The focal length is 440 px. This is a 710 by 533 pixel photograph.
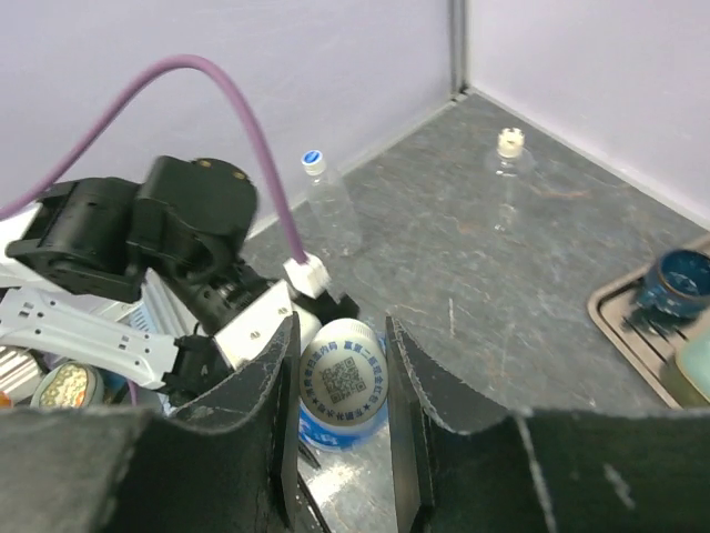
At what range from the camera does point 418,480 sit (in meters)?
0.071

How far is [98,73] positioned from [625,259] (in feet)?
2.676

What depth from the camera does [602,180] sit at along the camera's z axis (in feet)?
2.453

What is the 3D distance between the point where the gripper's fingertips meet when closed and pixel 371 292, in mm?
579

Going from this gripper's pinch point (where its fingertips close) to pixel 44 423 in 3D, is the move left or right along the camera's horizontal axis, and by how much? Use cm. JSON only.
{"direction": "left", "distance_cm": 2.2}

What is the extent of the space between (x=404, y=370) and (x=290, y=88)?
2.523ft

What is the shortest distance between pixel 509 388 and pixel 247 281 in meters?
0.437

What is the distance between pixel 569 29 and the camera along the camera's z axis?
0.691 m

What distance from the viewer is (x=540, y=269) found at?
0.683 m

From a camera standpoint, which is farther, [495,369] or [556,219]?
[556,219]

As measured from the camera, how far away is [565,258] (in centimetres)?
68.4

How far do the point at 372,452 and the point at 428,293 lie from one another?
257 mm

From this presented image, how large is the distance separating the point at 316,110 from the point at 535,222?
453 millimetres

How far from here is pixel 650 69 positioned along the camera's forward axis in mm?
622

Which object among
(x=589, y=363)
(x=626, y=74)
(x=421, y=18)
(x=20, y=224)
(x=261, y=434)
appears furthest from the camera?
(x=421, y=18)

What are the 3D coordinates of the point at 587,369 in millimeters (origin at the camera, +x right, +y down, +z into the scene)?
(321, 139, 589)

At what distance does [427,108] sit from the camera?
997mm

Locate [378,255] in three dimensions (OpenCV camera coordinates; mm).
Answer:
(46, -20, 764)

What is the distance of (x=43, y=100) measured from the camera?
58.0 centimetres

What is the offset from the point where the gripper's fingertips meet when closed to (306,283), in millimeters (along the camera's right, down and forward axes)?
(-23, -12, 89)

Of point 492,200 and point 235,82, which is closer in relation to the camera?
point 235,82

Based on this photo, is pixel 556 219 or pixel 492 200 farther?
pixel 492 200

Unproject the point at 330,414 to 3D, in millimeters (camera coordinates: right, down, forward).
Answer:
(-7, 44, 129)

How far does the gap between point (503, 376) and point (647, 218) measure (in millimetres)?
360

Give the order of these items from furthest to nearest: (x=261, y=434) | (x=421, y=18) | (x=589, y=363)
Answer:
(x=421, y=18) → (x=589, y=363) → (x=261, y=434)

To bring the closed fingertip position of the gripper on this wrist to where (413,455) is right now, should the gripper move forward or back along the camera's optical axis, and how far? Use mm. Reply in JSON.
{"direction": "back", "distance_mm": 73}

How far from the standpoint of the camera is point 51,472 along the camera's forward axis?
0.102 ft
